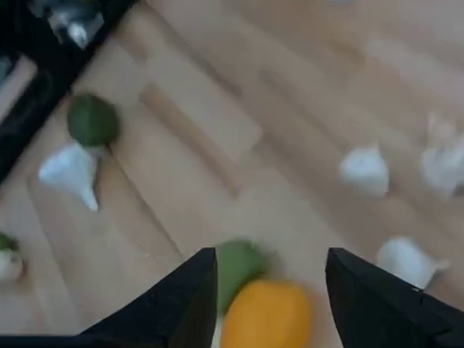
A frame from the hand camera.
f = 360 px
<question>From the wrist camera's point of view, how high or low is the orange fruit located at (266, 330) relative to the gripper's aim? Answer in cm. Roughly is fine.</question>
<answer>10 centimetres down</answer>
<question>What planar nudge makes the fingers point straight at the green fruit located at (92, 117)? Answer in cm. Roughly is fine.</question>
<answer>18 centimetres left, 0 centimetres up</answer>
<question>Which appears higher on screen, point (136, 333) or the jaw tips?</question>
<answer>The jaw tips</answer>
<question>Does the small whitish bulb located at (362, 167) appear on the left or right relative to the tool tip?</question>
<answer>Right</answer>
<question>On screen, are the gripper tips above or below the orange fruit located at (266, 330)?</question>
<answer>Above</answer>
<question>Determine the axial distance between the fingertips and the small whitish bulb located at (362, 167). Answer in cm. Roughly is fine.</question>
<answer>About 14 centimetres</answer>
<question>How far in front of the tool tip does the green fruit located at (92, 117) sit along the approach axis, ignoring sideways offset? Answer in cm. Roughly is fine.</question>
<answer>About 30 centimetres</answer>
